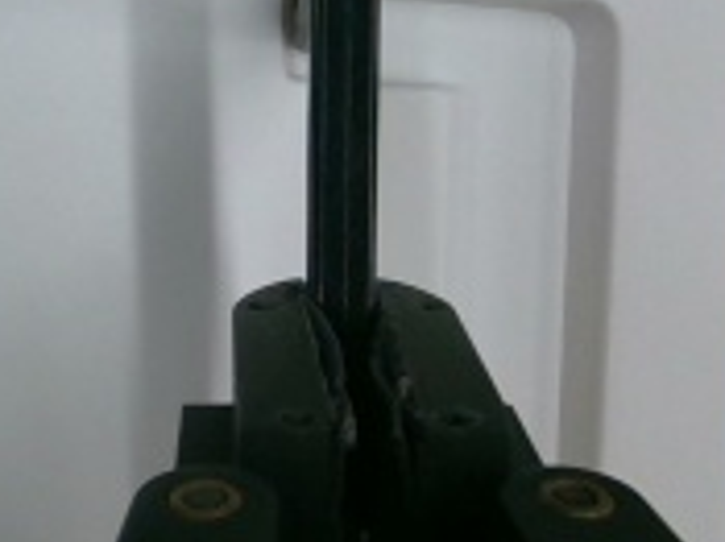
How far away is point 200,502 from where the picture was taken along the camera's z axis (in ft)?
0.237

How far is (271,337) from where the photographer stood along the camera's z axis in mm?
94

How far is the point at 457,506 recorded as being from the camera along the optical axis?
78 millimetres

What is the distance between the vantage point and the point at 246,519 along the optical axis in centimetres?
6.9

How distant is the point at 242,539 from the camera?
6.6 cm

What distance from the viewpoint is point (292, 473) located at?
77 millimetres

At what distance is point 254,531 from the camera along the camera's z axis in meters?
0.067

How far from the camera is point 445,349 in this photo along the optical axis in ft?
0.305
